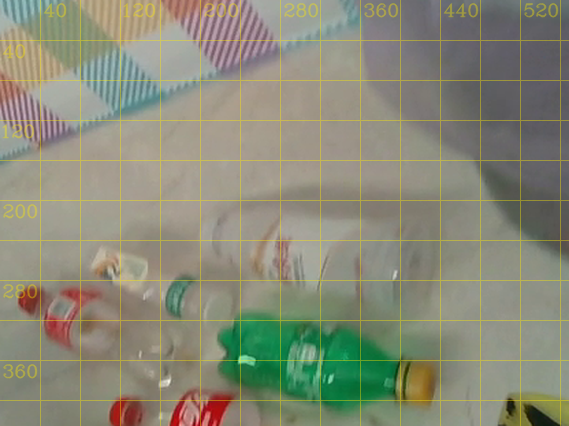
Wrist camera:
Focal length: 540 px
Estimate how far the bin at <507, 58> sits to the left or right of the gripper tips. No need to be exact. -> right 9 centimeters
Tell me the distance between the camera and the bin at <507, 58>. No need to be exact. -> approx. 17 centimeters
